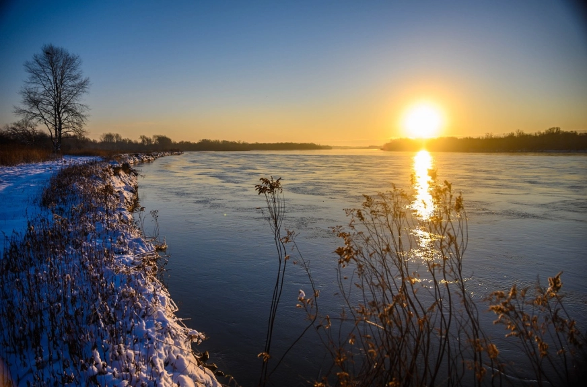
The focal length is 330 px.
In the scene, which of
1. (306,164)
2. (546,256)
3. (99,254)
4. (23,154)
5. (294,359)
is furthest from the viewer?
(306,164)

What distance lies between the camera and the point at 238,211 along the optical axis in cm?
1259

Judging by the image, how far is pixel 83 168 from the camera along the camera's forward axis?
55.1 feet

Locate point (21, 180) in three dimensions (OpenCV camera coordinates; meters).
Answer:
(-11.03, -0.52, 13.52)

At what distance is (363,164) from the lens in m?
40.0

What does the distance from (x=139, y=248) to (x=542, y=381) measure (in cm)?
688

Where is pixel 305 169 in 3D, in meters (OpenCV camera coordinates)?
(1.25, -2.44, 33.44)

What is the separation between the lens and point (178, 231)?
9.90 metres

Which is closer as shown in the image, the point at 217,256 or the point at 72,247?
the point at 72,247

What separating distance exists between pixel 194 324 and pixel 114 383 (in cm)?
209

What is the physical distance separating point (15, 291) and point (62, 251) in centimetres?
128

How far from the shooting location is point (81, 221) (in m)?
7.52

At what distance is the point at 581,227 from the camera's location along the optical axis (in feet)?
31.5

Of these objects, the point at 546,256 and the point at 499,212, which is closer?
the point at 546,256

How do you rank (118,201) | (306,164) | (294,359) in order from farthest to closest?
(306,164)
(118,201)
(294,359)

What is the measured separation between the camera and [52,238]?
20.2 ft

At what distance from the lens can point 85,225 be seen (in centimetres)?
718

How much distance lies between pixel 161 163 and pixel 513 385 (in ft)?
152

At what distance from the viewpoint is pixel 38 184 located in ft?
41.9

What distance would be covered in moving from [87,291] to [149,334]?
1196 millimetres

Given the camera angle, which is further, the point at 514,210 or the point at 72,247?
the point at 514,210

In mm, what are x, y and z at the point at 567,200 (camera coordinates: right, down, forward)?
(11257, 305, 13688)

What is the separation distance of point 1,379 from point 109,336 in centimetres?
89
